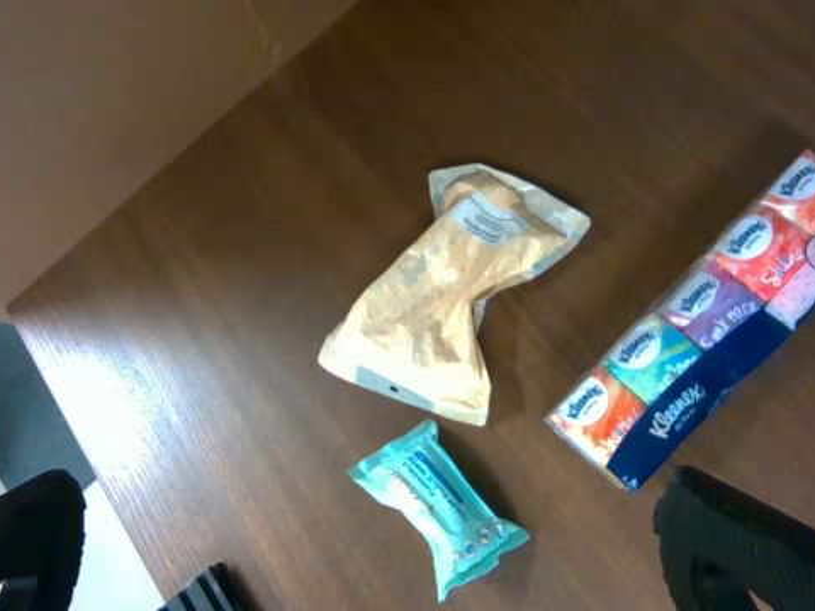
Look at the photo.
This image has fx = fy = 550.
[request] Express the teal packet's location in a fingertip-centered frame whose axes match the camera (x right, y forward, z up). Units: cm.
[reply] (1.3, 31.3, -9.0)
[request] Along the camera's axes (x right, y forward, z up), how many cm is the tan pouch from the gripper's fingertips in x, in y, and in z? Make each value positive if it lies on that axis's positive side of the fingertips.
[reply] (0.8, 34.7, 0.0)
